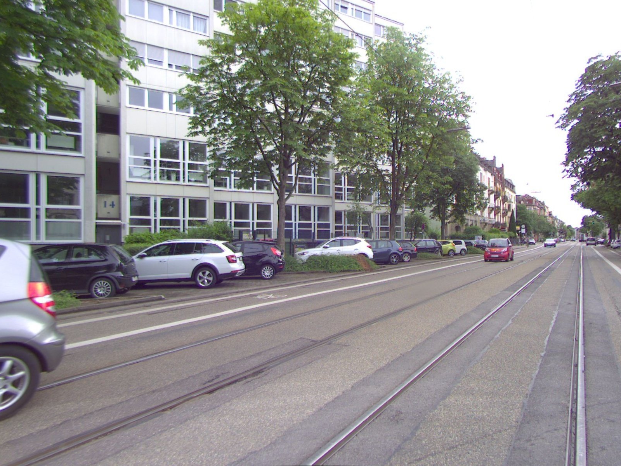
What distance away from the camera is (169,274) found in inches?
475

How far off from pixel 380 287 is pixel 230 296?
4.07 m

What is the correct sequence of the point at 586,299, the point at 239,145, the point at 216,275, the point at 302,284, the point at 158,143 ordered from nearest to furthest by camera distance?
the point at 586,299, the point at 302,284, the point at 216,275, the point at 239,145, the point at 158,143

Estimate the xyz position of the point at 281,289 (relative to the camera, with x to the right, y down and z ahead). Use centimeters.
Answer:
(-79, 150, 1066)

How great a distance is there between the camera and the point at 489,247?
84.1 feet

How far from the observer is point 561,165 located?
1421 inches

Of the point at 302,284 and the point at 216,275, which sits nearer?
the point at 302,284

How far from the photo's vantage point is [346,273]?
15449 mm

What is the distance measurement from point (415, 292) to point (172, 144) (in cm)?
2429

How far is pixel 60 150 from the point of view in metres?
16.8

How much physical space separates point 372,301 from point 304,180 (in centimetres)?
2470

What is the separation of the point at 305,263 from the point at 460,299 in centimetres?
985

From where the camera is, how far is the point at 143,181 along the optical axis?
2483 centimetres

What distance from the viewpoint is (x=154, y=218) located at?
82.6ft

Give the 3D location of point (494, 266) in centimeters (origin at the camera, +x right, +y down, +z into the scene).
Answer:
(859, 150, 1767)

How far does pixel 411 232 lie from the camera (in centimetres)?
4643

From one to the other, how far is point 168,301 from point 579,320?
8401mm

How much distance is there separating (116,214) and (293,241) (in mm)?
11676

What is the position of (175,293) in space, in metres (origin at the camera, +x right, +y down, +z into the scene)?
(-3.47, 1.51, 9.90)

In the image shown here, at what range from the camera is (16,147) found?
16113mm

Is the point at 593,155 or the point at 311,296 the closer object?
the point at 311,296

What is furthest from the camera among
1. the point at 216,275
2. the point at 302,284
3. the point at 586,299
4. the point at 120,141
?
the point at 120,141

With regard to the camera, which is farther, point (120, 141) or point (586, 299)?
point (120, 141)
